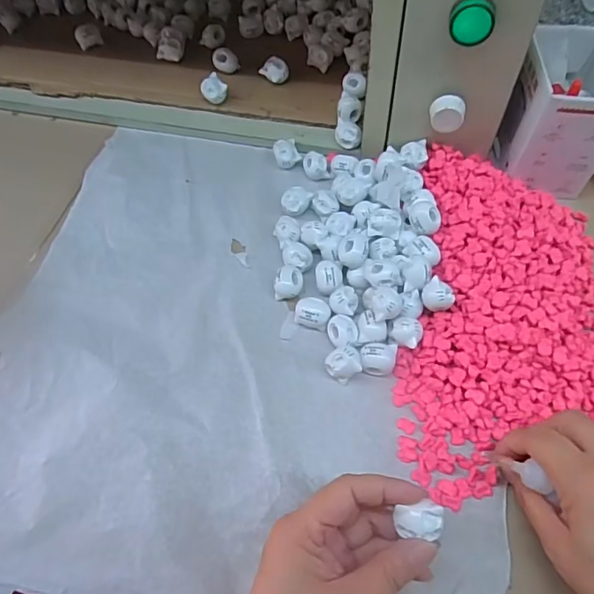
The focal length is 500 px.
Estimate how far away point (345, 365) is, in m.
0.33
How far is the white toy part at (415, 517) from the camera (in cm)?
26.0
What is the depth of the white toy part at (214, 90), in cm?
47.9
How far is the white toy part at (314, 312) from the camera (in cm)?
36.6
